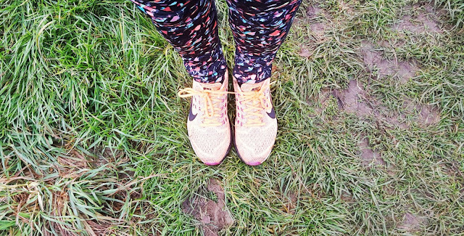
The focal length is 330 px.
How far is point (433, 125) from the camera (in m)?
0.858
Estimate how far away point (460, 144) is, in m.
0.842
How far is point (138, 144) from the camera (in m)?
0.812
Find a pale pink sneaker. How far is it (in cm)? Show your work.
Location: (209, 120)
Edge pixels: (204, 83), (212, 165)
Size in pixels = sqrt((212 - 204)**2 + (165 - 83)**2) = 82 px
Actual size ~ 19.0 cm
Distance = focal length * actual size / size in pixels = 330 * 19.0 / 82 = 76.5 cm
